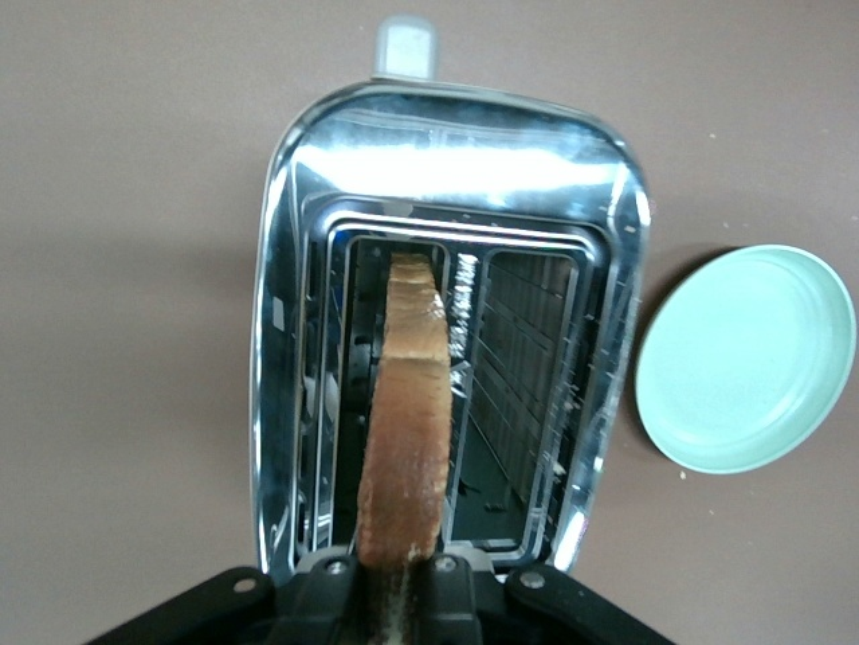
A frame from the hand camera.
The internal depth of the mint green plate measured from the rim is 1.9 centimeters.
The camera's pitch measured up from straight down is 18°.
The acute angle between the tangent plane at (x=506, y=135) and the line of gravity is 84°.
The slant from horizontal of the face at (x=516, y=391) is 52°.
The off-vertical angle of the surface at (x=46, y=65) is 90°.
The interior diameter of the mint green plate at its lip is 18.4 centimeters.
